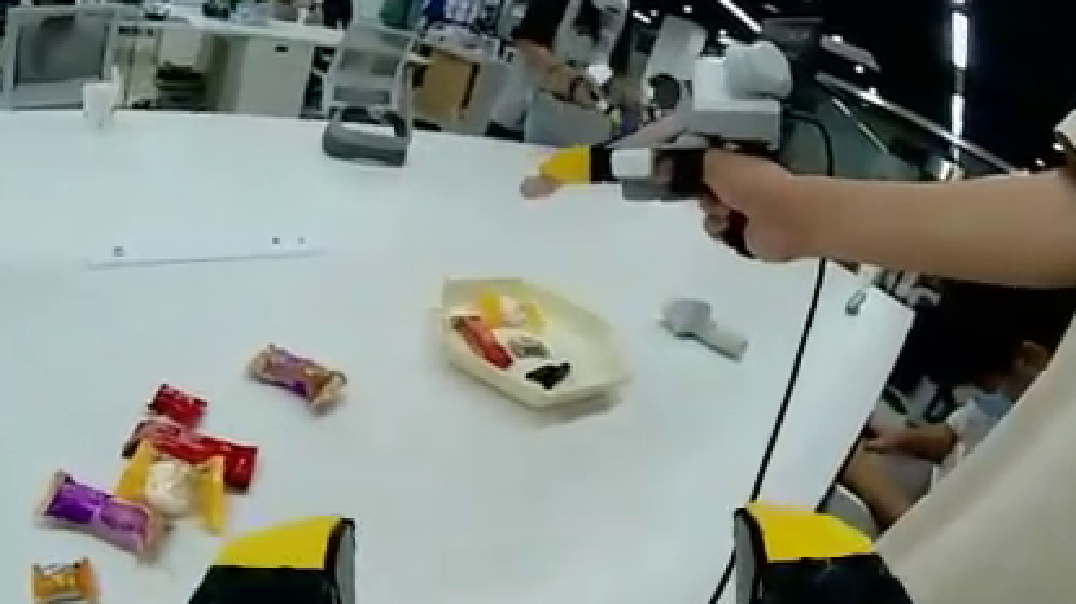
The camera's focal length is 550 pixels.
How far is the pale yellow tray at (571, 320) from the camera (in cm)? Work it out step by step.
Real size ~ 21.3 cm
Opposite edges: (440, 296), (616, 390)
Apparent size = sqrt((616 - 440)**2 + (390 - 296)**2) = 200 px
Distance from the camera = focal length * real size / apparent size = 550 * 21.3 / 200 = 58.6 cm
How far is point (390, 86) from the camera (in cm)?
302.2
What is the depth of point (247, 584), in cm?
7.4
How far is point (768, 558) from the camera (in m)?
0.082
